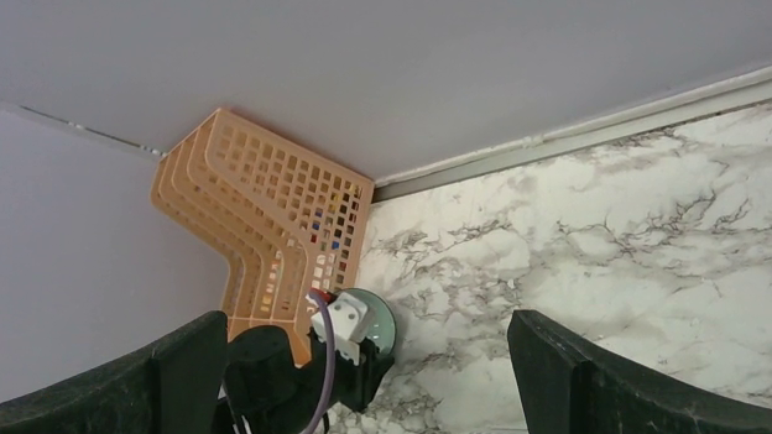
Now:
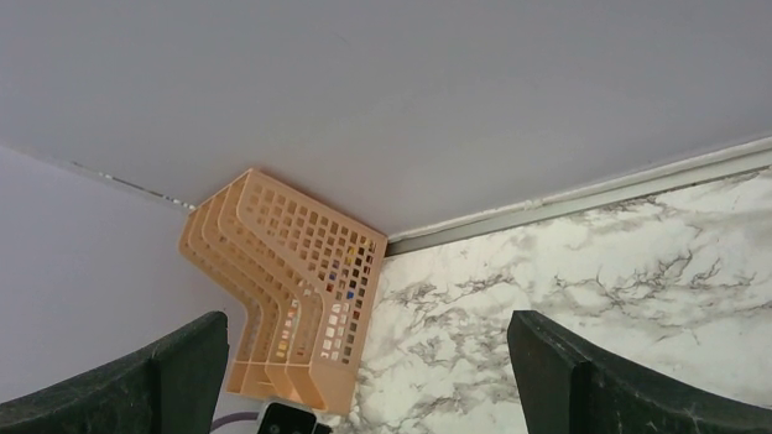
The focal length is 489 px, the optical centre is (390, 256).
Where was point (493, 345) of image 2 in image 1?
[488, 298]
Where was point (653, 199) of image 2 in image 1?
[671, 132]
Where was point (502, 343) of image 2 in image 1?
[499, 295]
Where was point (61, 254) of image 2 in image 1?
[20, 209]
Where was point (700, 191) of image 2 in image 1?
[728, 120]
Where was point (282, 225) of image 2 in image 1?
[258, 171]
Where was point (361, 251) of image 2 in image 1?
[346, 197]
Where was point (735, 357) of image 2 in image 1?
[763, 311]
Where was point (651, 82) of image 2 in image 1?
out of view
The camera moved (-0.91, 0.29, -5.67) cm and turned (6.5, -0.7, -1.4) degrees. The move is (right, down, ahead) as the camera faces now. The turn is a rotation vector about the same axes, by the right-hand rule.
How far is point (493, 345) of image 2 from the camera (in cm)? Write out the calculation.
Match in image 1: (488, 298)
Lens distortion: small
Without the rotation = (488, 298) rotated by (-6.5, 0.7, 1.4) degrees = (494, 357)
Disparity in y = 357 − 345 = 12 px
Pixels from centre = 357 − 256 = 101 px
Depth = (focal length × move down − pixels from centre × move ahead) / disparity = (489 × 0.29 − 101 × (-5.67)) / 12 = (141.81 − (-572.67)) / 12 = 714.48 / 12 = 59.5 cm
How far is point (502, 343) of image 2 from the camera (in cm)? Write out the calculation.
Match in image 1: (499, 295)
Lens distortion: small
Without the rotation = (499, 295) rotated by (-6.5, 0.7, 1.4) degrees = (505, 355)
Disparity in y = 355 − 343 = 12 px
Pixels from centre = 355 − 256 = 99 px
Depth = (focal length × move down − pixels from centre × move ahead) / disparity = (489 × 0.29 − 99 × (-5.67)) / 12 = (141.81 − (-561.33)) / 12 = 703.14 / 12 = 58.6 cm
